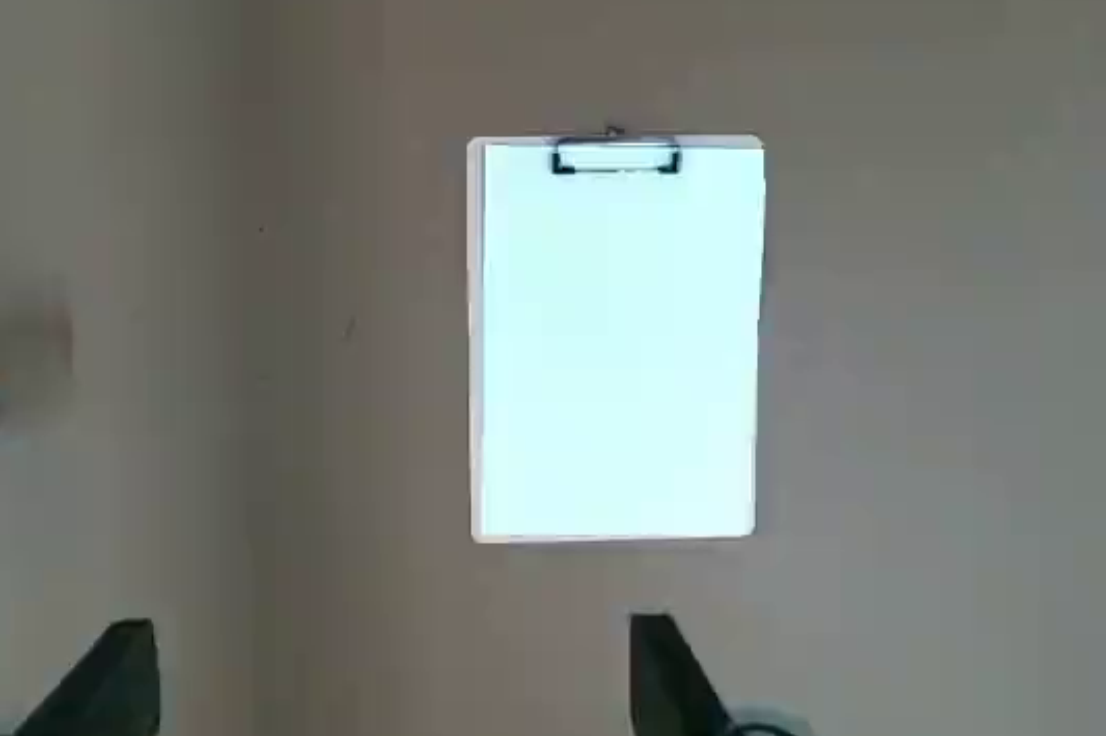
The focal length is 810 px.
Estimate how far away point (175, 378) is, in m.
0.61
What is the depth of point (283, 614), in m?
0.62
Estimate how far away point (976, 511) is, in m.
0.63
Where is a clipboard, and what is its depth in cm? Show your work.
Position in the image: (619, 336)
Edge pixels: (616, 137), (616, 540)
Apparent size = 540 − 137 = 403 px
Physical size ≈ 30.7 cm
Depth = focal length × physical size ÷ apparent size = 810 × 30.7 ÷ 403 = 61.7 cm
